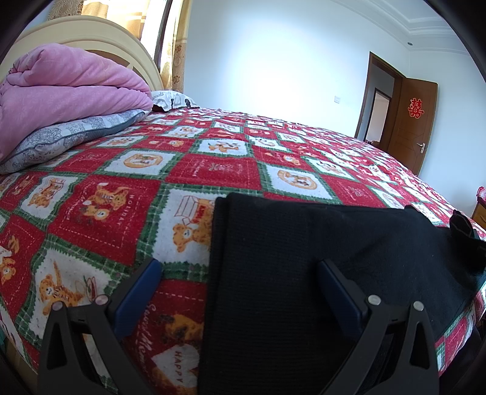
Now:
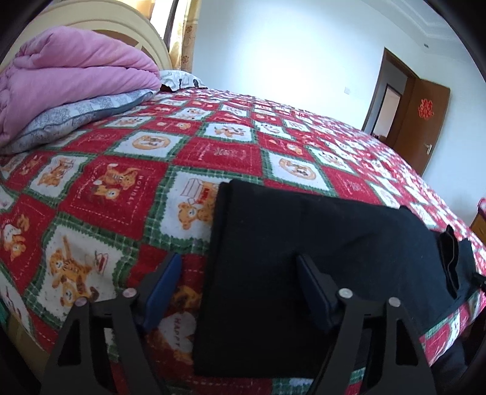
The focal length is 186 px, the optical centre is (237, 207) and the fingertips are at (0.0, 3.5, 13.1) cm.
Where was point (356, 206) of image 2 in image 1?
[363, 212]
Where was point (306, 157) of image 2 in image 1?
[304, 167]
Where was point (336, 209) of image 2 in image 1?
[344, 217]
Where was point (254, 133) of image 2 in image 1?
[249, 147]
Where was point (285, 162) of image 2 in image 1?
[283, 173]
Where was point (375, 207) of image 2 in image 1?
[382, 211]
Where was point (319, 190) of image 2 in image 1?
[322, 199]
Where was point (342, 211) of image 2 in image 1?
[350, 218]
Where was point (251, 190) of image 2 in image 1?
[252, 202]
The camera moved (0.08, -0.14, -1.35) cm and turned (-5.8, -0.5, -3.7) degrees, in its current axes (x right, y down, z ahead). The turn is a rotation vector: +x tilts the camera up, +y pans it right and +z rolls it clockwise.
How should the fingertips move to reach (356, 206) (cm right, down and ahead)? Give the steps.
Match in image 1: (363, 212)
Lens distortion: too large to triangulate
Depth by eye ≈ 14.9 cm
Right of the camera ≈ 11.2 cm
Down from the camera ≈ -0.1 cm
Offset = (right, down, depth) − fingertips = (11.2, -0.1, 14.9) − (0.0, 3.5, 13.1) = (11.2, -3.6, 1.8) cm
If I closed now, would that point be between the fingertips? no
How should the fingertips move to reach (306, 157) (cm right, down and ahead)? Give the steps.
Match in image 1: (304, 167)
Lens distortion: small
Corrected for the turn = (304, 167) rotated by (5.8, 0.5, 3.7) degrees = (311, 151)
Shift in y = 151 − 157 = -6 px, too small to triangulate
Depth by eye ≈ 27.8 cm
Right of the camera ≈ 11.1 cm
Down from the camera ≈ -8.1 cm
Offset = (right, down, depth) − fingertips = (11.1, -8.1, 27.8) − (0.0, 3.5, 13.1) = (11.1, -11.6, 14.7) cm
If I closed now, would that point be between the fingertips? no
